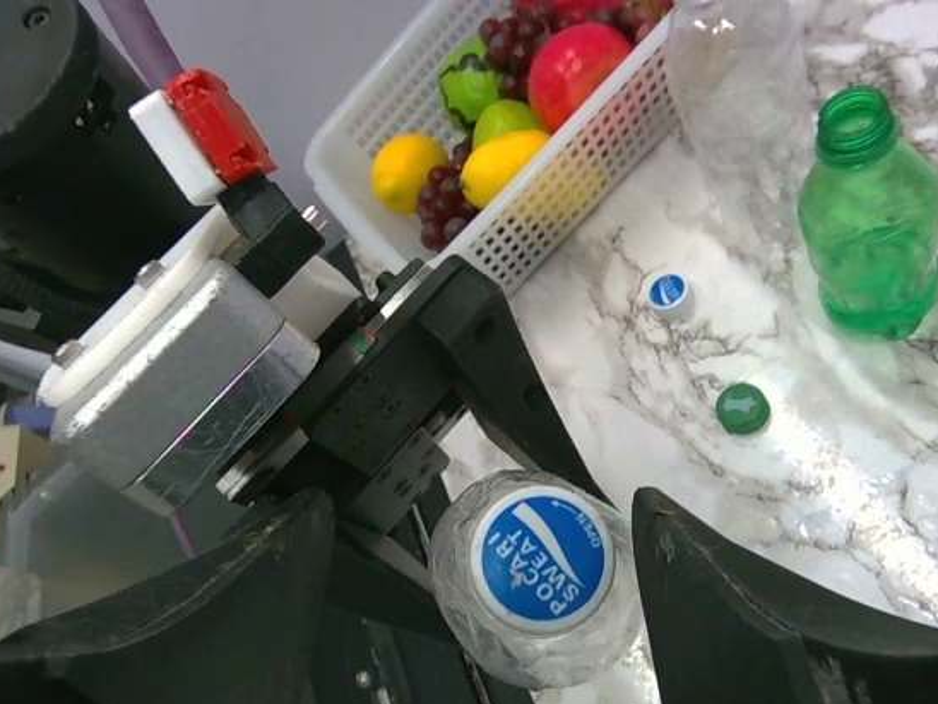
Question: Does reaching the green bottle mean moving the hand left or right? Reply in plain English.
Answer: From what I can see, right.

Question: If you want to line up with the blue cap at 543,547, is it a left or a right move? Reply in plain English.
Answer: Right, as far as I can tell.

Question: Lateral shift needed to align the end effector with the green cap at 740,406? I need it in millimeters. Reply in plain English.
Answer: I'd say 146 millimetres to the right.

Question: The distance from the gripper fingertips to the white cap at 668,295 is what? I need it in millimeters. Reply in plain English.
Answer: I estimate 341 millimetres.

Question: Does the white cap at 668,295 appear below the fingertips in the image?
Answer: No.

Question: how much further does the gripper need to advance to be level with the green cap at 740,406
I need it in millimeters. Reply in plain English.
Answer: Roughly 180 millimetres.

